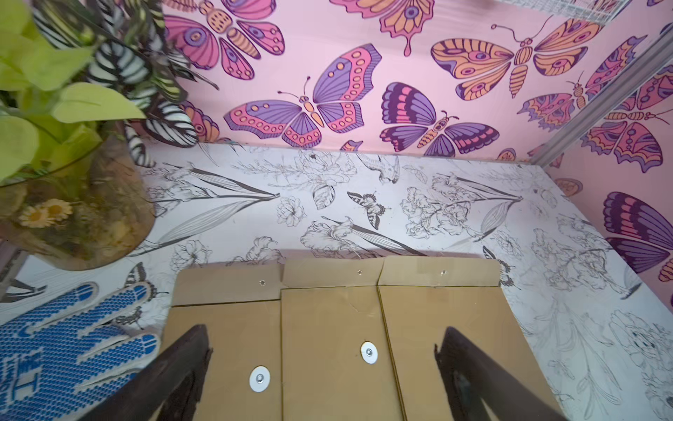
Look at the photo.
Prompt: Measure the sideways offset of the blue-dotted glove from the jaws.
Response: Left: 0.284m.

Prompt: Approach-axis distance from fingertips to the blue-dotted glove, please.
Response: 0.100m.

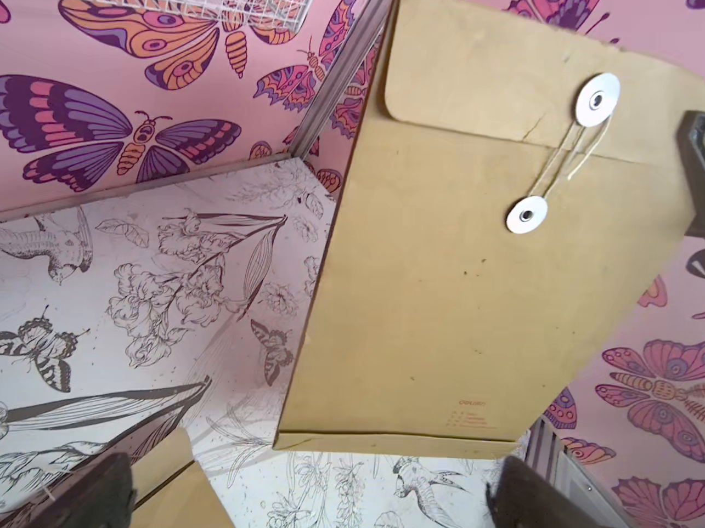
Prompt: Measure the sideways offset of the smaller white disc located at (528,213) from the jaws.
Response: Right: 0.127m.

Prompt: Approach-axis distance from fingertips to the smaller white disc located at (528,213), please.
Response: 0.148m.

